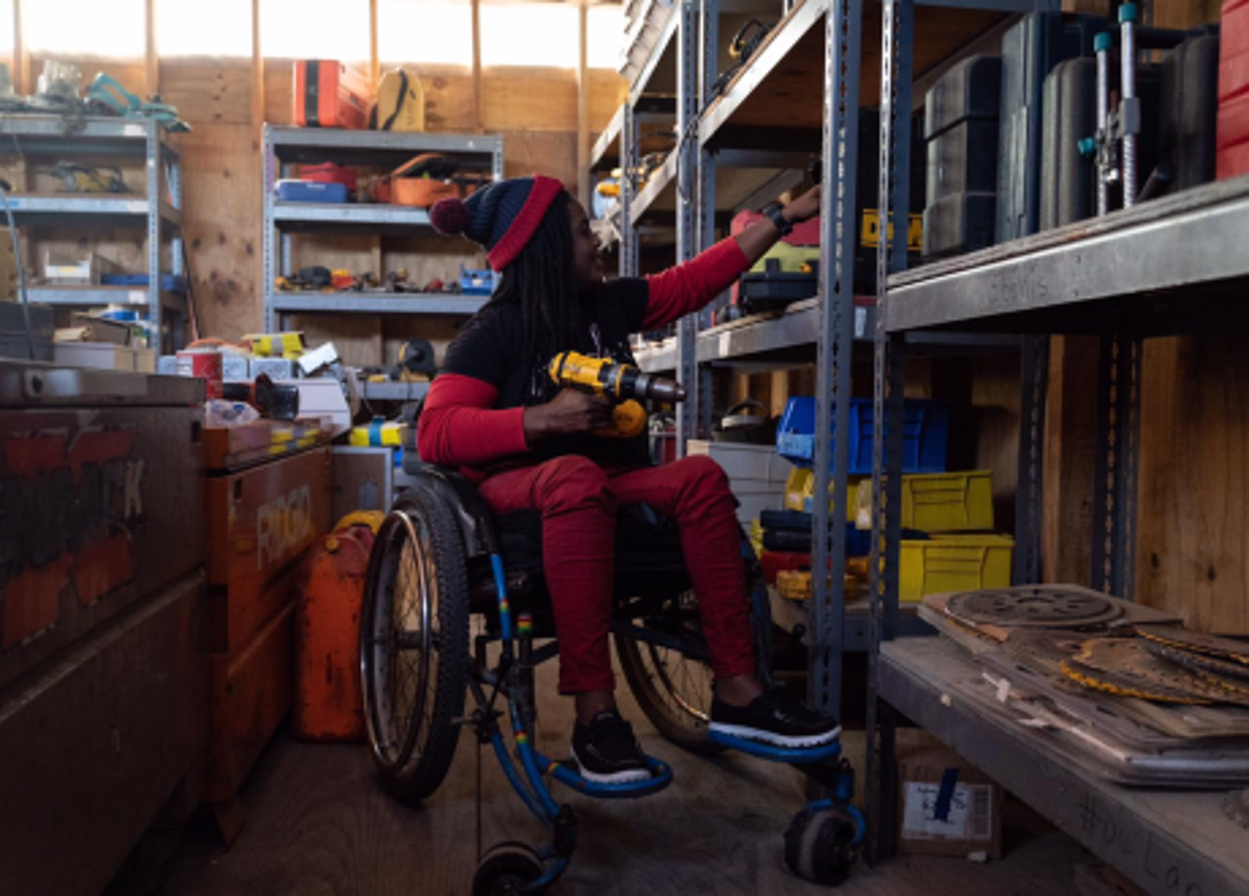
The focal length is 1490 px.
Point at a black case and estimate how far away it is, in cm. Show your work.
Position in the image: (1027, 109)
Edge pixels: (1003, 240), (1052, 14)
Size in pixels = √((1052 - 1003)² + (240 - 14)²) = 231 px
Actual size ≈ 33.2 cm
Depth = focal length × actual size / size in pixels = 1490 × 33.2 / 231 = 214.1 cm
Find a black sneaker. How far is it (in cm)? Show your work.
Position in the image: (775, 720)
Edge pixels: (712, 715), (840, 729)
Size in pixels = √((840 - 712)² + (729 - 715)²) = 129 px
Actual size ≈ 20.8 cm
Depth = focal length × actual size / size in pixels = 1490 × 20.8 / 129 = 240.2 cm
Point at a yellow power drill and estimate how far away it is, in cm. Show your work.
Position in the image: (614, 389)
Edge pixels: (552, 362), (682, 400)
Size in pixels = √((682 - 552)² + (400 - 362)²) = 135 px
Actual size ≈ 23.6 cm
Depth = focal length × actual size / size in pixels = 1490 × 23.6 / 135 = 260.5 cm
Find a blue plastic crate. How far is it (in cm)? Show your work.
Position in the image: (862, 433)
Edge pixels: (777, 433), (948, 435)
Size in pixels = √((948 - 777)² + (435 - 433)²) = 171 px
Actual size ≈ 34.7 cm
Depth = focal length × actual size / size in pixels = 1490 × 34.7 / 171 = 302.4 cm
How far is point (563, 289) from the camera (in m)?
2.89
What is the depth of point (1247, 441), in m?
2.45
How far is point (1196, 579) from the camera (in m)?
2.58
